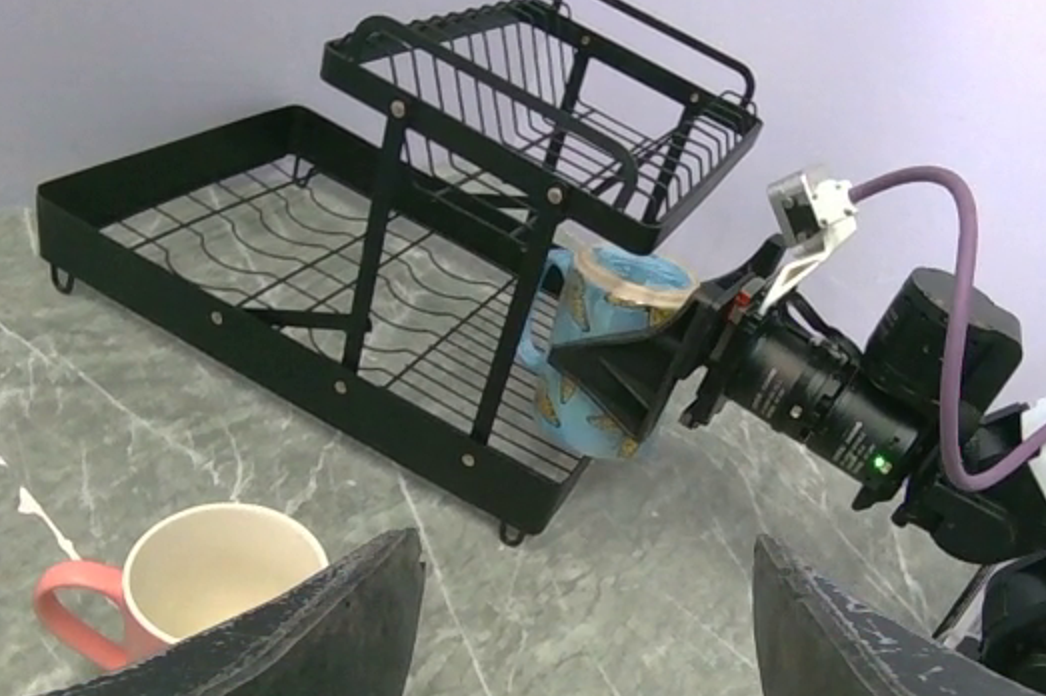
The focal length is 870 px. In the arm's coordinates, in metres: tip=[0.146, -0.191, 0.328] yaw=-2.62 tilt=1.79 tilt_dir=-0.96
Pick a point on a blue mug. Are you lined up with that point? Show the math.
Blue mug: at (579, 423)
Spot straight below the gripper: below the image
Offset right in the image ≈ 0.056 m
Offset up in the image ≈ 0.334 m
Image right, in the arm's axes = (cos(yaw), sin(yaw)) = (cos(-2.62), sin(-2.62)) = (-0.867, -0.498)
Image up, in the arm's axes = (-sin(yaw), cos(yaw)) = (0.498, -0.867)
Move = offset right × image right + offset up × image up = 0.056 × (-0.867, -0.498) + 0.334 × (0.498, -0.867) = (0.118, -0.317) m
Target = tip + move = (0.146, -0.191) + (0.118, -0.317) = (0.264, -0.508) m
Distance to move = √(0.118² + (-0.317)²) = 0.338 m
Lined up (within 0.02 m)? 0.338 ≥ 0.02, so no
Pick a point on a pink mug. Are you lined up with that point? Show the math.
Pink mug: at (205, 575)
Spot straight below the gripper: below the image
Offset right in the image ≈ -0.109 m
Offset up in the image ≈ 0.175 m
Image right, in the arm's axes = (cos(yaw), sin(yaw)) = (cos(-2.62), sin(-2.62)) = (-0.867, -0.498)
Image up, in the arm's axes = (-sin(yaw), cos(yaw)) = (0.498, -0.867)
Move = offset right × image right + offset up × image up = -0.109 × (-0.867, -0.498) + 0.175 × (0.498, -0.867) = (0.182, -0.097) m
Target = tip + move = (0.146, -0.191) + (0.182, -0.097) = (0.328, -0.288) m
Distance to move = √(0.182² + (-0.097)²) = 0.206 m
Lined up (within 0.02 m)? 0.206 ≥ 0.02, so no
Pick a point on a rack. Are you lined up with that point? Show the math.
Rack: at (373, 227)
Spot straight below the gripper: below the image
Offset right in the image ≈ -0.095 m
Offset up in the image ≈ 0.359 m
Image right, in the arm's axes = (cos(yaw), sin(yaw)) = (cos(-2.62), sin(-2.62)) = (-0.867, -0.498)
Image up, in the arm's axes = (-sin(yaw), cos(yaw)) = (0.498, -0.867)
Move = offset right × image right + offset up × image up = -0.095 × (-0.867, -0.498) + 0.359 × (0.498, -0.867) = (0.261, -0.264) m
Target = tip + move = (0.146, -0.191) + (0.261, -0.264) = (0.407, -0.455) m
Distance to move = √(0.261² + (-0.264)²) = 0.371 m
Lined up (within 0.02 m)? 0.371 ≥ 0.02, so no
